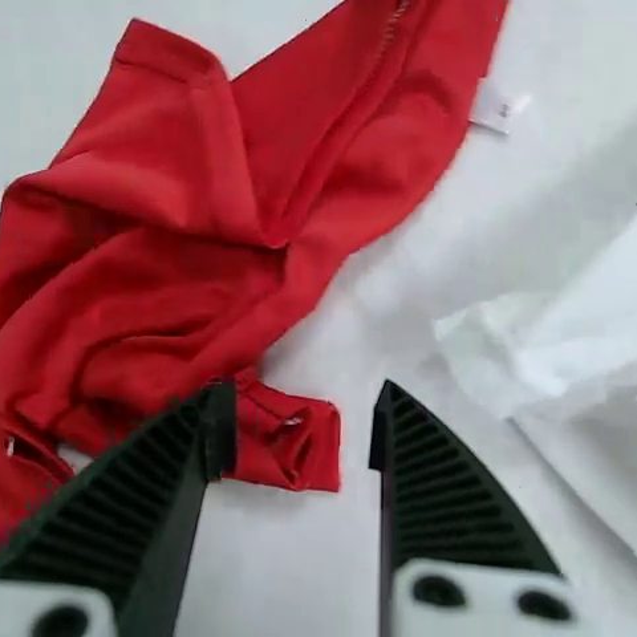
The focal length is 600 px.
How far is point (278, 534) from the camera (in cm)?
22.0
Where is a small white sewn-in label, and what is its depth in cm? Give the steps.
Pixel: (495, 109)
Endpoints: (475, 99), (517, 113)
Size in pixels = sqrt((517 - 475)**2 + (113 - 99)**2) = 44 px
Real size ~ 1.4 cm
Distance = focal length * real size / size in pixels = 600 * 1.4 / 44 = 19.1 cm
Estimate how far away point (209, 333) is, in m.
0.22
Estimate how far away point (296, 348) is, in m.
0.22
